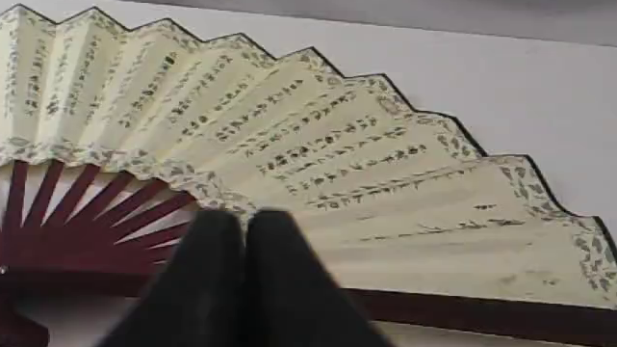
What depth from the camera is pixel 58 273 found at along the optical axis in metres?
0.369

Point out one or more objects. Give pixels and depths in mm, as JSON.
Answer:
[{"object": "fan", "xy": [117, 112], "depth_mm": 521}]

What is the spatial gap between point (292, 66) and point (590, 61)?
0.791 feet

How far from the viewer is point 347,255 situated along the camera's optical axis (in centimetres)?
43.5

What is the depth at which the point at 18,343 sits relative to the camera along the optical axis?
1.176 feet

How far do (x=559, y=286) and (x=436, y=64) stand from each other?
243 millimetres

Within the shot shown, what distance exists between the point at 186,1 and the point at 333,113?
99.4cm

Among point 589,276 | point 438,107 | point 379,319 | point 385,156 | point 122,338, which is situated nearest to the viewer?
point 122,338

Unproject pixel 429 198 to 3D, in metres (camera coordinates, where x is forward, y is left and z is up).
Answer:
(0.488, -0.066, -0.013)

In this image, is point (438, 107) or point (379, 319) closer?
point (379, 319)

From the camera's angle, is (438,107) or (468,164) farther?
(438,107)

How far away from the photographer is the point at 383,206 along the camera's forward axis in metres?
0.474

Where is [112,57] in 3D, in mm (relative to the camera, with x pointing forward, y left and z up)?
(580, 134, 78)

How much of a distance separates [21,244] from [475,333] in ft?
0.701

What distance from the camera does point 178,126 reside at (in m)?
0.513

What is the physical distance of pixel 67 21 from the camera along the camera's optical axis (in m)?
0.611

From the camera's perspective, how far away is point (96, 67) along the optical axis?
0.563 meters

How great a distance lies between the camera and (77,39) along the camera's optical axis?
1.934ft
